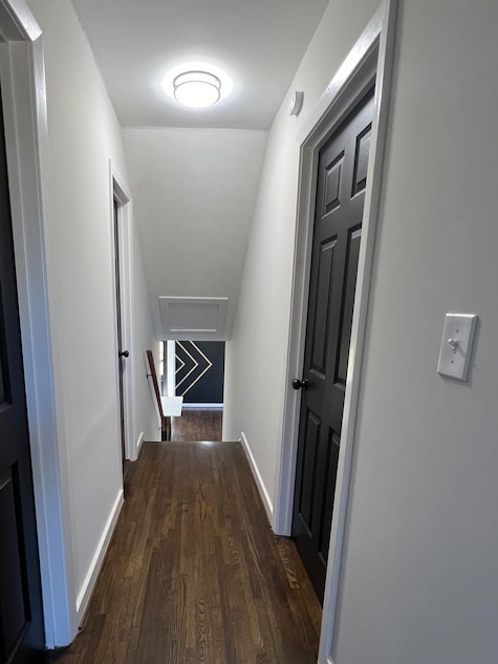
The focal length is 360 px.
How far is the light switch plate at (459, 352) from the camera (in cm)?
70.3
